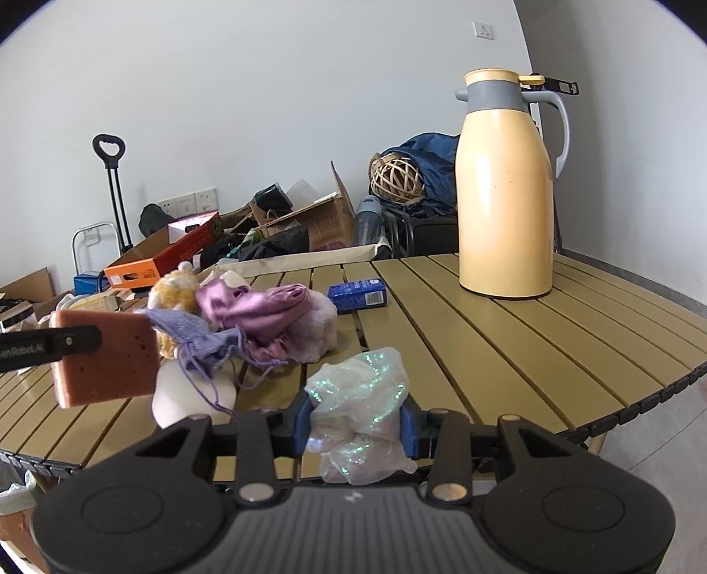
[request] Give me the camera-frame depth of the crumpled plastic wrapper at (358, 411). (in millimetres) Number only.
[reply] 119
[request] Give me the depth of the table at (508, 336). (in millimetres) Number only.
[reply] 308
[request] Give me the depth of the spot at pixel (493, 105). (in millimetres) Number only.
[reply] 332
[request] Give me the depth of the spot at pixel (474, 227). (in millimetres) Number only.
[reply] 402
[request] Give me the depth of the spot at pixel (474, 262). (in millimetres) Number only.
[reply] 419
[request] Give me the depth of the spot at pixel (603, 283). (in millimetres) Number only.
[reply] 416
